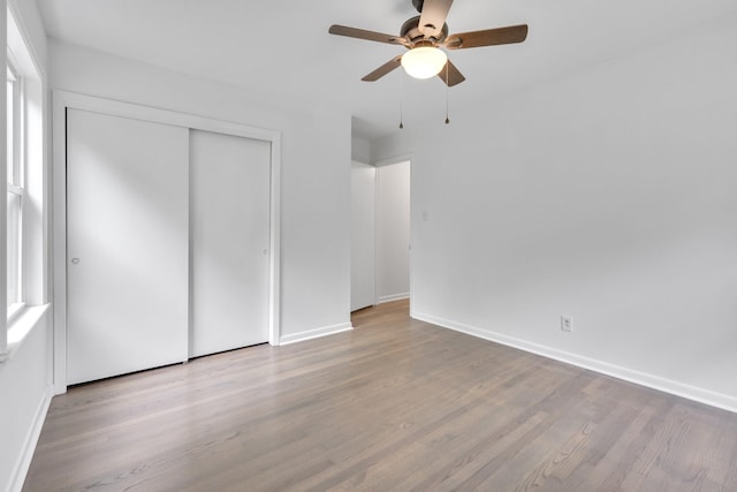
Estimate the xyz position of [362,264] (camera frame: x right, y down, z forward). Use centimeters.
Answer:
(-9, 26, 482)

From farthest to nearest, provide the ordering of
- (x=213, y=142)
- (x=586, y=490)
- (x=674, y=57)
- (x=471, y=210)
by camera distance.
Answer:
(x=471, y=210), (x=213, y=142), (x=674, y=57), (x=586, y=490)

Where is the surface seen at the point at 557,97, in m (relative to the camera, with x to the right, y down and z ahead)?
(1.60, -1.25, 2.93)

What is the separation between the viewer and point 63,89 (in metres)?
2.33

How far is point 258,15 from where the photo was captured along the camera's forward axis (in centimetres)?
206

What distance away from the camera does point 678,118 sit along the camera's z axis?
2.35 meters

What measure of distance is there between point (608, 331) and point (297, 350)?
258cm

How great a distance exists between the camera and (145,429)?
195cm

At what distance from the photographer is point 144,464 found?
1.66m

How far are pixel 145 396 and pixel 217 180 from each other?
1.74 meters

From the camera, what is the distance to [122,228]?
2.56m

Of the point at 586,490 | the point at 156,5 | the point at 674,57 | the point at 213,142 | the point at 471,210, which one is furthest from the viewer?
the point at 471,210

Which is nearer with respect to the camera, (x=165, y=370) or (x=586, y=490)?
(x=586, y=490)

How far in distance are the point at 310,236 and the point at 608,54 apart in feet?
9.43

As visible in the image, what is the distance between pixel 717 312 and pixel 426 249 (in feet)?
8.21

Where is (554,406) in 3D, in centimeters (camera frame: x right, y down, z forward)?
(119, 102, 221)

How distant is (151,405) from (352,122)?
3.32 meters

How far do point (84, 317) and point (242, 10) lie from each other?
2298mm

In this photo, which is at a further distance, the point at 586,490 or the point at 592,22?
the point at 592,22

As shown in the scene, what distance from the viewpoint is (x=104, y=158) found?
98.1 inches

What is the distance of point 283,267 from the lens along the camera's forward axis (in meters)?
3.37

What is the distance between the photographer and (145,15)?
2.06 meters
